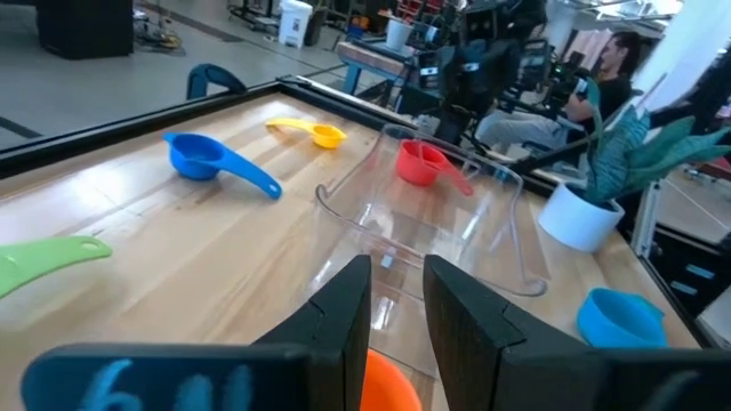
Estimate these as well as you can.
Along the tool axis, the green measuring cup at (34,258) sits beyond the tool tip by 0.112 m.
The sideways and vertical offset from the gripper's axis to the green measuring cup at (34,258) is 0.224 m to the left and 0.055 m down.
